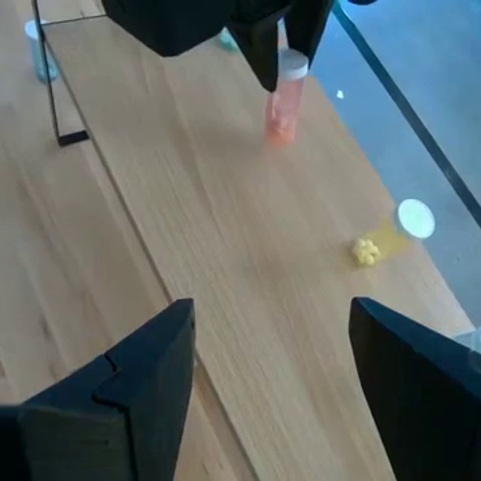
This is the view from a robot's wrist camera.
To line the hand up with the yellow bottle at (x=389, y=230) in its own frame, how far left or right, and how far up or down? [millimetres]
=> Right: 88 mm, down: 38 mm.
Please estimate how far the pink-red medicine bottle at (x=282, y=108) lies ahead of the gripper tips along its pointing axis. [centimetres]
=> 22.4 cm.
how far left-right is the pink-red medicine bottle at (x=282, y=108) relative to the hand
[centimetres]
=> Right: 2.1 cm.
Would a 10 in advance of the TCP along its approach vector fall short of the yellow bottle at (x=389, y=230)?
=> Nope.
